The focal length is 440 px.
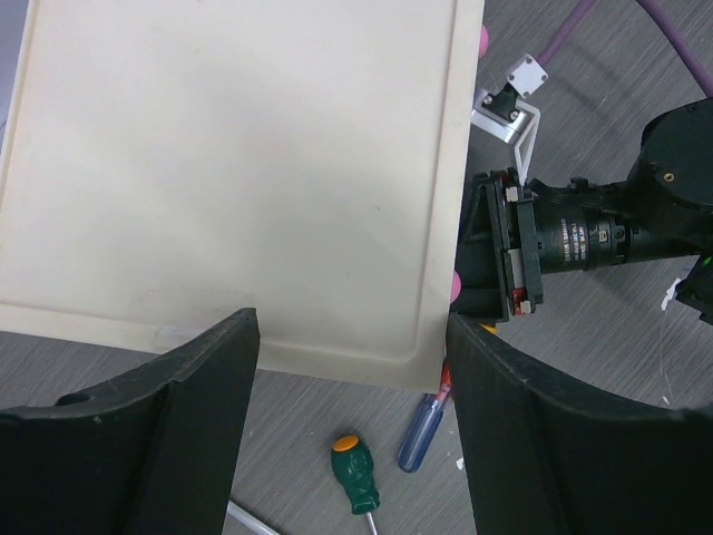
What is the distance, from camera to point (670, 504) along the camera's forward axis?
4.8 cm

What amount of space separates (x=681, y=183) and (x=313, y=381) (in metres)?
0.30

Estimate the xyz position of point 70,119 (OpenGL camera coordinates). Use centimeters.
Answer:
(-10.6, 5.5, -16.0)

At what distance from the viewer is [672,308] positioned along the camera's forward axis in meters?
0.38

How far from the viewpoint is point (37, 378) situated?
1.297ft

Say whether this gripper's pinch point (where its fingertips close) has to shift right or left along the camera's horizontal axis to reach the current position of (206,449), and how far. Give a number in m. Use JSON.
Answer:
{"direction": "left", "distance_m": 0.032}

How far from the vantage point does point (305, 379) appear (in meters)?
0.39

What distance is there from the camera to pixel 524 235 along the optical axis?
281 mm

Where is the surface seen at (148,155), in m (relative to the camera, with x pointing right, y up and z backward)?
(-0.075, 0.041, -0.157)

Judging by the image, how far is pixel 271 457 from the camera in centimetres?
38.3

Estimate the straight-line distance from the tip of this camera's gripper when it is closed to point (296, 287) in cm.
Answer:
2.1

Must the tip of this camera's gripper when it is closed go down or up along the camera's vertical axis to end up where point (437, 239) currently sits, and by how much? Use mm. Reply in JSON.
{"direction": "up", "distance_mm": 27}

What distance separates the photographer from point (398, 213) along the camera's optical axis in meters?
0.15

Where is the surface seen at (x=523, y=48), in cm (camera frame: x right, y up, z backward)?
(15.2, 20.2, -39.6)

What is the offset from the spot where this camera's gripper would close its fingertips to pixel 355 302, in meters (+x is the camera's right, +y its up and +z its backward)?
(0.002, 0.006, 0.002)

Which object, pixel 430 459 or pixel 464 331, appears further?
pixel 430 459

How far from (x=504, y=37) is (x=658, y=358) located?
1.042 feet

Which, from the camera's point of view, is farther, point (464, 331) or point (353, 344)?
point (353, 344)

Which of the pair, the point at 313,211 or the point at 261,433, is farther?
the point at 261,433

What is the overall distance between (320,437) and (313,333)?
0.27 m

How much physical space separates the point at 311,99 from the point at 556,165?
1.007 ft

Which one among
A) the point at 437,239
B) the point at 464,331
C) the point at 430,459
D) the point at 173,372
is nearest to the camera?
the point at 173,372

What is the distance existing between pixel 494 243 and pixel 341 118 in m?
0.17

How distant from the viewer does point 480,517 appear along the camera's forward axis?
10.6cm

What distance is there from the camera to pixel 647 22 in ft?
1.29

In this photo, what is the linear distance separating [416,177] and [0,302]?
0.16 metres

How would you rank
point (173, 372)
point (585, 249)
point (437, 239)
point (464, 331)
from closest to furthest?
point (173, 372) → point (464, 331) → point (437, 239) → point (585, 249)
